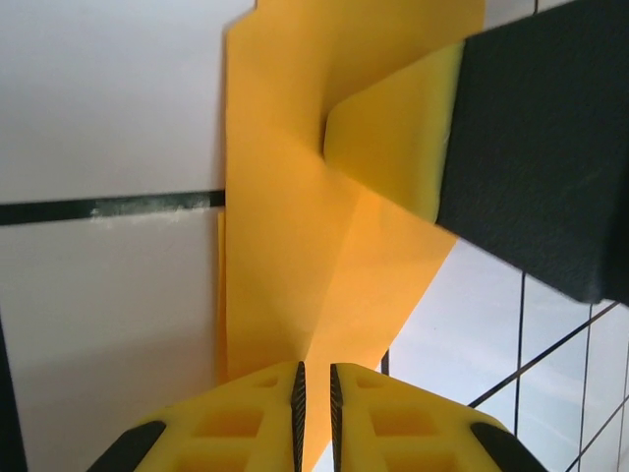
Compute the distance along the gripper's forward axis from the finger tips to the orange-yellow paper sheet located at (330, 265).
The orange-yellow paper sheet located at (330, 265) is 1.1 in ahead.
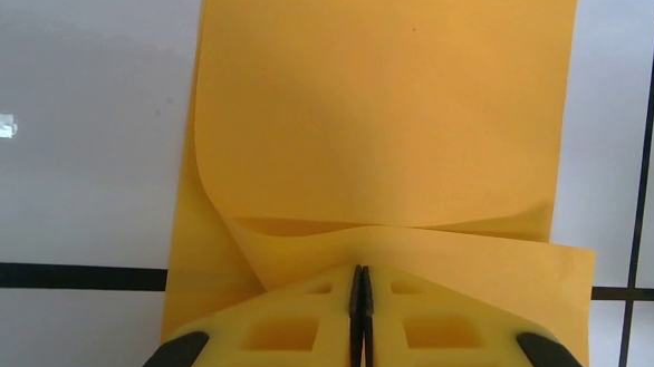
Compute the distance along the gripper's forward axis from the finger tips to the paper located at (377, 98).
The paper located at (377, 98) is 0.8 in ahead.
